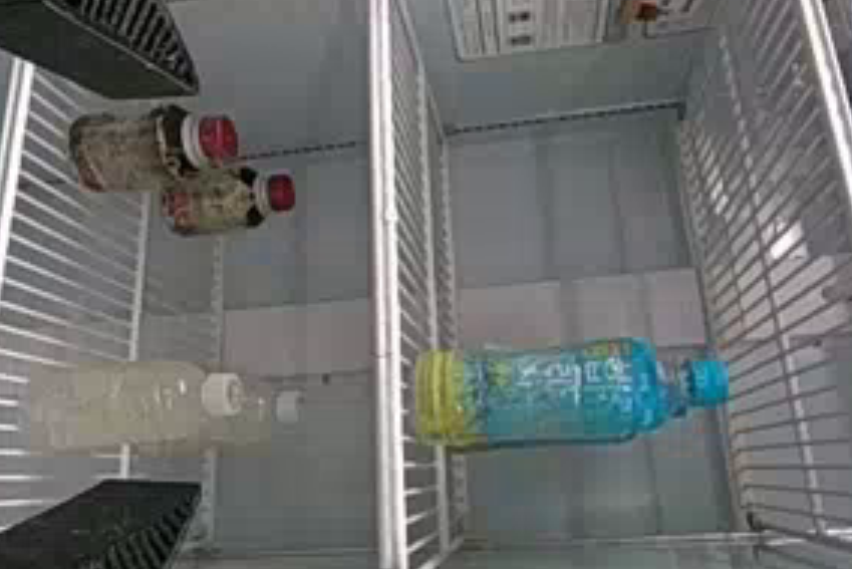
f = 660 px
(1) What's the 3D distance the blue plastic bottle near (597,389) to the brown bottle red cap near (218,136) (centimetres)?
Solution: 35.7 centimeters
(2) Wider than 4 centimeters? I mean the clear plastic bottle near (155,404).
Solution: yep
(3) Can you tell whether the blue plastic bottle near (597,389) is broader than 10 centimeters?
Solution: nope
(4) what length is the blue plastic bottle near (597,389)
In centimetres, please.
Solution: 20.2 centimeters
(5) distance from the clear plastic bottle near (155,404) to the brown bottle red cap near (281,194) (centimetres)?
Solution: 27.1 centimeters
